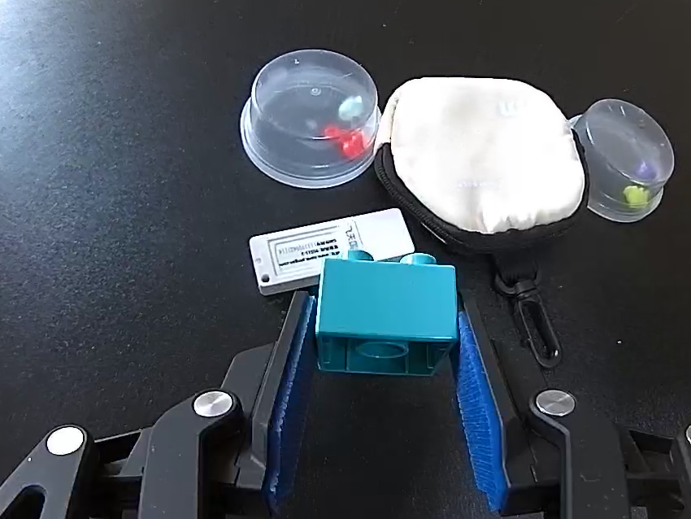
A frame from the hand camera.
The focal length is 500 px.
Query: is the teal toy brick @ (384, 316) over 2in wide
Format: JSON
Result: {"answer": false}
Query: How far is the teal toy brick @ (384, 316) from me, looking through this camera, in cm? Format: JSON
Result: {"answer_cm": 10.6}
